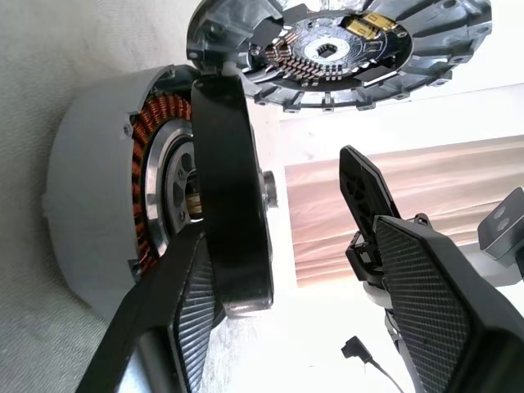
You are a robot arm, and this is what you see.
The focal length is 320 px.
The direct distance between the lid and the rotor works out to 3 inches.
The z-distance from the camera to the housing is 3 inches.
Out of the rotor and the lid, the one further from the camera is the lid.
